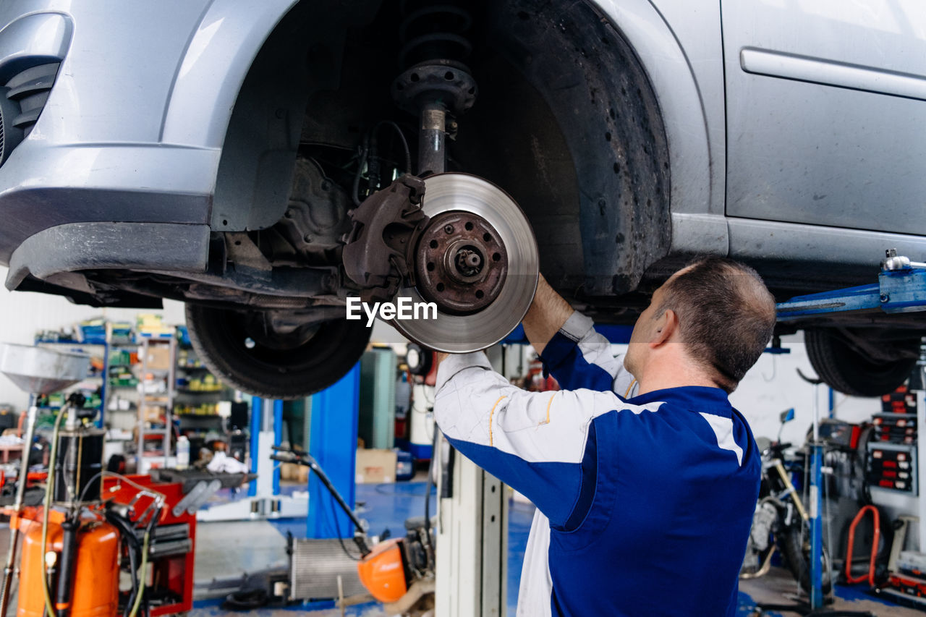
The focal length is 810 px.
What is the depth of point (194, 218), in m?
1.24
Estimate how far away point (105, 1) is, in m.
1.23
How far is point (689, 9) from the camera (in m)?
1.51
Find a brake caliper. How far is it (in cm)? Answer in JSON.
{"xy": [385, 240], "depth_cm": 130.2}
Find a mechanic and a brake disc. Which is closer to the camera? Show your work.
Mechanic: at (626, 454), depth ≈ 119.3 cm
Brake disc: at (470, 266), depth ≈ 135.3 cm
Depths: 119.3 < 135.3
Closer to the camera: mechanic
